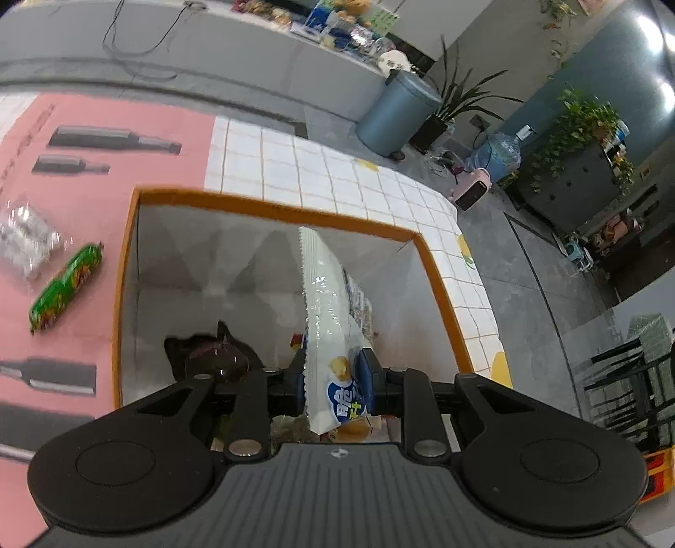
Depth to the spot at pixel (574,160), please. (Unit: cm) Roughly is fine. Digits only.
179

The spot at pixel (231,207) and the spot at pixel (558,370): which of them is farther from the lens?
spot at pixel (558,370)

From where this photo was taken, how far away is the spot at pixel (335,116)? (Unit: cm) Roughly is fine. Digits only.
139

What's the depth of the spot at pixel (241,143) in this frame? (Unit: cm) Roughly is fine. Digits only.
35

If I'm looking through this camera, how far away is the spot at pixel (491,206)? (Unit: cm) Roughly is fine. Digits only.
189

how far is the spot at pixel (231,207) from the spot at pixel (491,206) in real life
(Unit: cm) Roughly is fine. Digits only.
208

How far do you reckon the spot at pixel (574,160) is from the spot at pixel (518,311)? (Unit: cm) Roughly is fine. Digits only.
147

